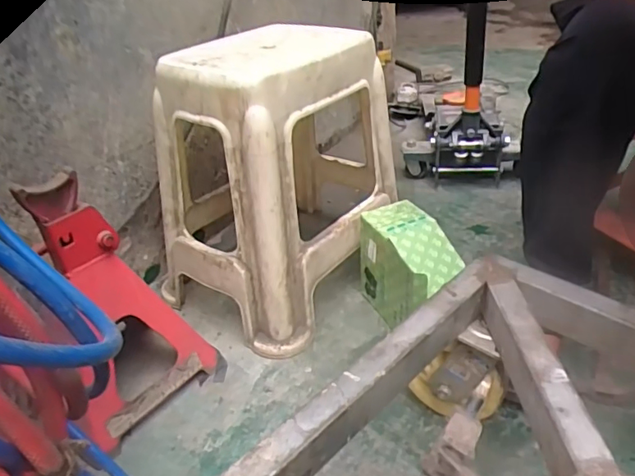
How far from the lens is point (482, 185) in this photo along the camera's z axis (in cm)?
134.9

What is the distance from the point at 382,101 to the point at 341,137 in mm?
734

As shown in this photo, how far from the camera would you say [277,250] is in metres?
0.85

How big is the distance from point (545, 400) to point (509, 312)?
126 mm

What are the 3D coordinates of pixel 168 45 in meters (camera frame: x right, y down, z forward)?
(-0.279, -0.360, 0.998)

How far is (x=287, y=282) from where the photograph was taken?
88.4 centimetres

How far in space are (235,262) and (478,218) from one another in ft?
2.02

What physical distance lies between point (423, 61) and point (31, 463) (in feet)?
7.63

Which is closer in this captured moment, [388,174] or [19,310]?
[19,310]

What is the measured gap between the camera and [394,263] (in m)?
0.86

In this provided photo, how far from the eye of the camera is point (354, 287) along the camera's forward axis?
1.04 meters

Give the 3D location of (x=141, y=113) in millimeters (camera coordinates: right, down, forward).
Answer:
(-328, -232, 992)

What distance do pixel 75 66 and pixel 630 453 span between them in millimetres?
989

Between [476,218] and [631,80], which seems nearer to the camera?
[631,80]

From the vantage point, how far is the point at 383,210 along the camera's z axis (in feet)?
3.07

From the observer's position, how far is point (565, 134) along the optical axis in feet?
2.17

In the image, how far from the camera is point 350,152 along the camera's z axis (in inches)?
67.63

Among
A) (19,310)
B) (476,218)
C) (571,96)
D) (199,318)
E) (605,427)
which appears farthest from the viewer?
(476,218)

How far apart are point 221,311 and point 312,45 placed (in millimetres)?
512

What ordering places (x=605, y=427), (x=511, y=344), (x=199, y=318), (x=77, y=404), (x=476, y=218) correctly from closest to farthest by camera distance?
(x=77, y=404) → (x=511, y=344) → (x=605, y=427) → (x=199, y=318) → (x=476, y=218)

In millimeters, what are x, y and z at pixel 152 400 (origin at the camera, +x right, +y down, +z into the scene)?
(-247, 242, 796)

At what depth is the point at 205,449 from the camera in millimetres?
759
